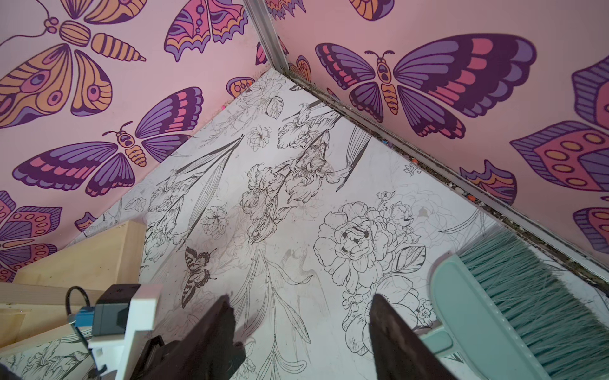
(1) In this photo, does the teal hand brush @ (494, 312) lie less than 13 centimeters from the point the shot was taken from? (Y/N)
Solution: N
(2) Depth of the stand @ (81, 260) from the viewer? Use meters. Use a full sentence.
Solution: Looking through the camera, the stand @ (81, 260) is about 0.438 meters away.
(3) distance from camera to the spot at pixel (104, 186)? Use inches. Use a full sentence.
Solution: The distance between the lens and the spot at pixel (104, 186) is 20.0 inches.
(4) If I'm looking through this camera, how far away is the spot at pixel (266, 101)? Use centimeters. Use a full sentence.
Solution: In this image, the depth of the spot at pixel (266, 101) is roughly 48.9 centimeters.
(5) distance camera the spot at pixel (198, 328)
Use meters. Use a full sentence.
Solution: The distance between the lens and the spot at pixel (198, 328) is 0.074 meters.
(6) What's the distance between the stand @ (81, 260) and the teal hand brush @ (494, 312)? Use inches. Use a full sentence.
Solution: Between the stand @ (81, 260) and the teal hand brush @ (494, 312), the distance is 26.7 inches.
